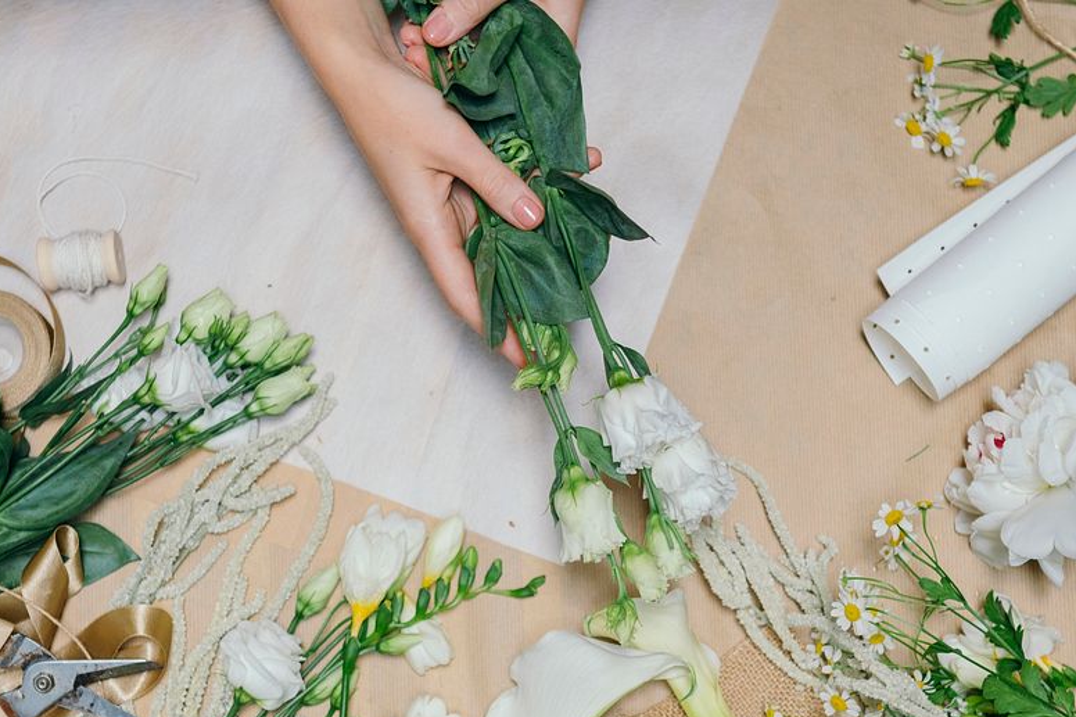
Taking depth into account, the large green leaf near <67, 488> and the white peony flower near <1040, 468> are 45.9 centimeters apart.
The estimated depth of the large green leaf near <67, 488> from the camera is 83.2 centimeters.
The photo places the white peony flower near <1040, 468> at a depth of 79.7 centimeters.
